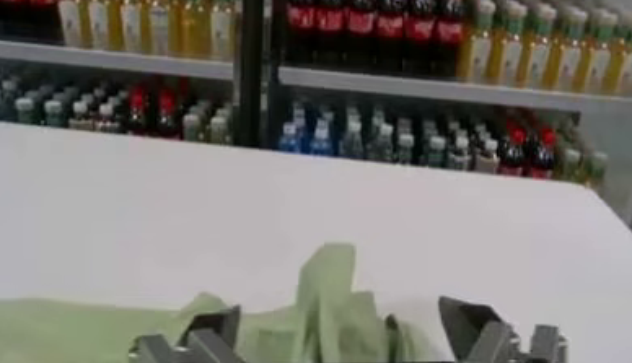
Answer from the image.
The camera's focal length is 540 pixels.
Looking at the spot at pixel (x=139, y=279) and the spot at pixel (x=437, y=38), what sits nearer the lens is the spot at pixel (x=139, y=279).
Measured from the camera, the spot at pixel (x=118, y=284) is 0.39m away.
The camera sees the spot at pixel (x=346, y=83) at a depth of 1.30m.
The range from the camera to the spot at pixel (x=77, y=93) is 1.48m.
